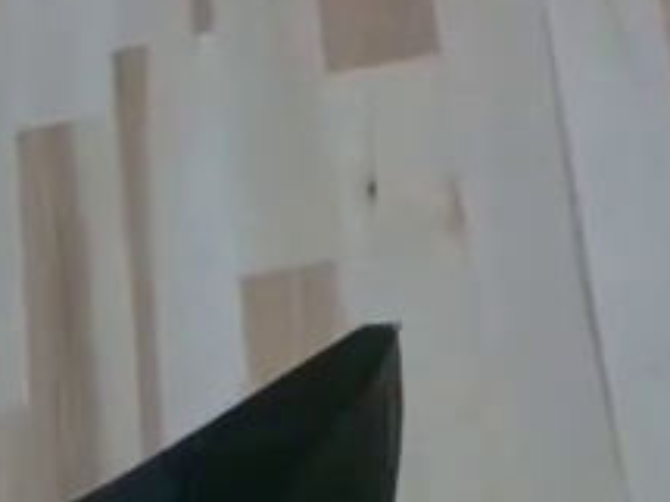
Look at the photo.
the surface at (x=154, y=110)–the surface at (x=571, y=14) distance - 0.17 m
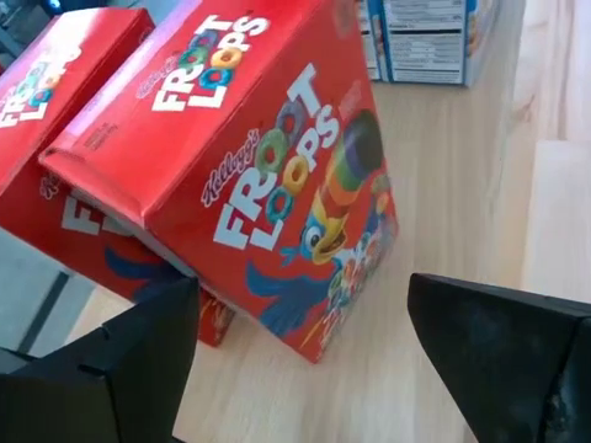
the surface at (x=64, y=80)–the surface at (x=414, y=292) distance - 0.11 m
